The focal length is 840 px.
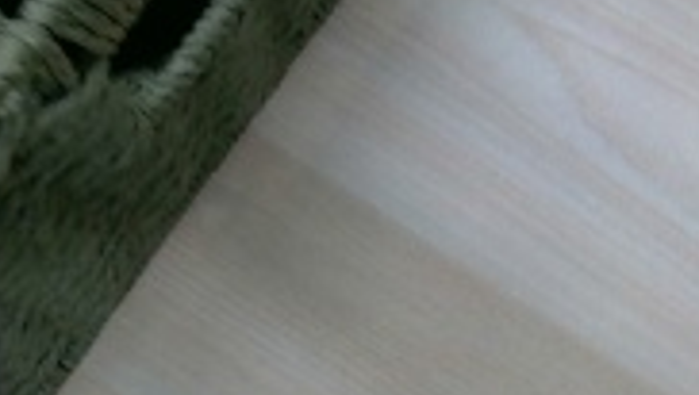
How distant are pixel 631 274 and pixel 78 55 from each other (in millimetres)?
160

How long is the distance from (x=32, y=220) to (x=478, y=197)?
125 mm

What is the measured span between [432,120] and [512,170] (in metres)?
0.027

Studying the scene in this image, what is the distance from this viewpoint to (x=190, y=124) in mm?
190

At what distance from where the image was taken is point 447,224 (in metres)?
0.232

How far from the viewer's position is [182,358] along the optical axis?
22.6cm

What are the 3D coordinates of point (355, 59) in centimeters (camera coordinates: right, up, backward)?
(0.2, 4.0, -24.2)

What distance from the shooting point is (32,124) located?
0.129 m

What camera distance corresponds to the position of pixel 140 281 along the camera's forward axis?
0.231 meters

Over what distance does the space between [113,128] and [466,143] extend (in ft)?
0.372

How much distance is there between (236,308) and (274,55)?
2.73 inches

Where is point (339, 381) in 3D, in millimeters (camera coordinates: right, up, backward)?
(-3, -50, -224)

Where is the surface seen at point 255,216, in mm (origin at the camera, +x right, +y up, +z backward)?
(-26, -6, -233)

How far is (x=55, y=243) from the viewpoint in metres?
0.166

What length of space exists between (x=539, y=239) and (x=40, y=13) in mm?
152

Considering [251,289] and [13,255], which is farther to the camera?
[251,289]

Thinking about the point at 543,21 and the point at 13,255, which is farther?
the point at 543,21

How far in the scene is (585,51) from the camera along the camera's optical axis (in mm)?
241

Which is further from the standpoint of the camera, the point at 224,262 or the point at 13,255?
the point at 224,262

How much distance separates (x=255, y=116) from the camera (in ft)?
0.781

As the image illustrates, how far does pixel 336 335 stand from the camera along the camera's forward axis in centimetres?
22.7
